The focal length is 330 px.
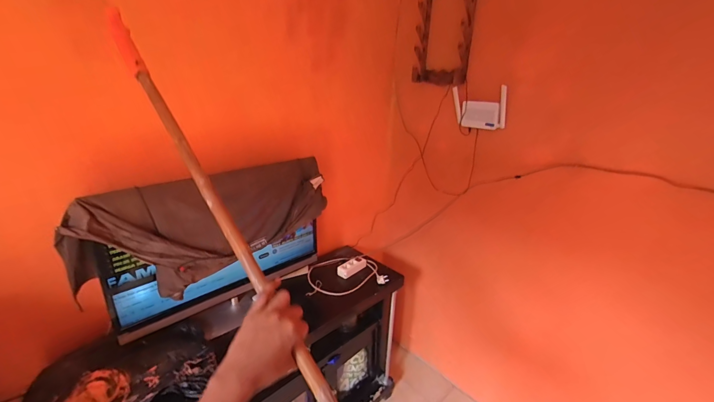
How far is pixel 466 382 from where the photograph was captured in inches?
75.92

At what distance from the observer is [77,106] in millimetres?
944

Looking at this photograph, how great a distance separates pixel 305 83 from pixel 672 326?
182.5 cm

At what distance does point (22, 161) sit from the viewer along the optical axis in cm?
91.6

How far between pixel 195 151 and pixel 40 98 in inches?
16.10

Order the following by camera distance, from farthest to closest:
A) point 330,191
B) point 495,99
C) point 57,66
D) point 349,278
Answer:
1. point 330,191
2. point 349,278
3. point 495,99
4. point 57,66

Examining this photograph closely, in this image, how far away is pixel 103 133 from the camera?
99.2cm

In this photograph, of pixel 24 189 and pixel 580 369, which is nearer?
pixel 24 189

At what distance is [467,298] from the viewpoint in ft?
5.880

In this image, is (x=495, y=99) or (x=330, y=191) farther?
(x=330, y=191)

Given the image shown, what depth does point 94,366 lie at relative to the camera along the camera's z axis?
93.3 centimetres

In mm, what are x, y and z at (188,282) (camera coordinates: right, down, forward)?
(-514, 248, 1002)

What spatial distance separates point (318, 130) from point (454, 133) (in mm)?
607

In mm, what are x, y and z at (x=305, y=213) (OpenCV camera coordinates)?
(-201, 50, 1288)

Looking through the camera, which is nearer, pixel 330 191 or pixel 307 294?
pixel 307 294

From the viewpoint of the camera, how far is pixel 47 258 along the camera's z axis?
3.270 feet

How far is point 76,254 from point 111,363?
34.1 centimetres

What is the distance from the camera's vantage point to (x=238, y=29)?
111.9 centimetres

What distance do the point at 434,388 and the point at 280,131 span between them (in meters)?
1.592

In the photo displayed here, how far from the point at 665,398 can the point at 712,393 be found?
0.151 m

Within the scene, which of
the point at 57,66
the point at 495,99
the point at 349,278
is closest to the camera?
the point at 57,66

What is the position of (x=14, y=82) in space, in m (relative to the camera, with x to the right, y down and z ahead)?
(-0.900, -0.310, 0.860)

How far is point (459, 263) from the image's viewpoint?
1.726 m
